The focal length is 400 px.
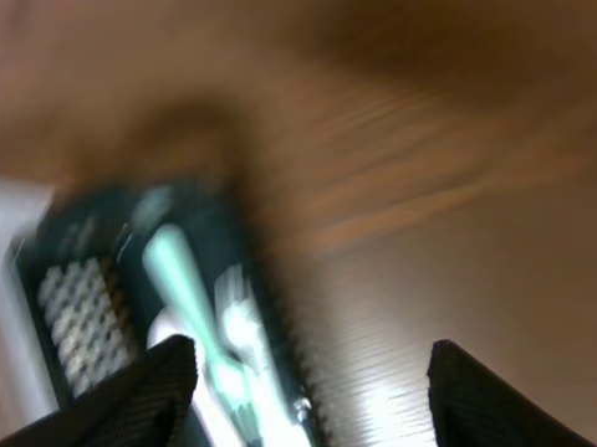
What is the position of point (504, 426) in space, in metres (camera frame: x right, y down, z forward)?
(0.032, 0.031, 0.061)

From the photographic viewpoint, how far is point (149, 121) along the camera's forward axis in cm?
30.0

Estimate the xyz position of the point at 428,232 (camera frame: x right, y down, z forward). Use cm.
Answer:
(8.8, 0.6, 27.2)

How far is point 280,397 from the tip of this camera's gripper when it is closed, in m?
0.214

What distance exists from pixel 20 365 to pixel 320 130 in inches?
11.84

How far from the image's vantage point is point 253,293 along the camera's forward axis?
29.0 centimetres

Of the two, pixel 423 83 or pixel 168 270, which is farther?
pixel 168 270

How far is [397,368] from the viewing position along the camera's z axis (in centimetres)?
27.9

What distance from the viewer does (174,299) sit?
297 mm

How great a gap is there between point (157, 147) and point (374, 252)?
17.6 centimetres

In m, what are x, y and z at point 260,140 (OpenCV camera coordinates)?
(-0.027, -0.059, 0.287)

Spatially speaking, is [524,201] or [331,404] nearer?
[524,201]

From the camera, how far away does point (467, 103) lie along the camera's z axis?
0.263m

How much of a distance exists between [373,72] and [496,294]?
17.2cm

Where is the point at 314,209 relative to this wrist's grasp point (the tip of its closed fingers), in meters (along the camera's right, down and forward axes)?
(0.009, -0.044, 0.189)

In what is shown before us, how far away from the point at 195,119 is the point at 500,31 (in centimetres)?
21.5

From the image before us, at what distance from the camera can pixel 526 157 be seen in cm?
25.9

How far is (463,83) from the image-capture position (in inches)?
10.36

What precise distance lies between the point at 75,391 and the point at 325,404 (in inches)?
6.31

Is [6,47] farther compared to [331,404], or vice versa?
[6,47]

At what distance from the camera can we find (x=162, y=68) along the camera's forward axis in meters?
0.296

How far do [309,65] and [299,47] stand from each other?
0.046ft

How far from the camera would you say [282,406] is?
288 millimetres

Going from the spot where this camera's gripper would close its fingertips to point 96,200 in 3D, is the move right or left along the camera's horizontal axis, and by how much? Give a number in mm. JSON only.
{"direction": "left", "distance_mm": 113}

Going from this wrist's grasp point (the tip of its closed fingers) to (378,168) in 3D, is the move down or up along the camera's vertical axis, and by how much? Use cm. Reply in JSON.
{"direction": "up", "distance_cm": 7.2}
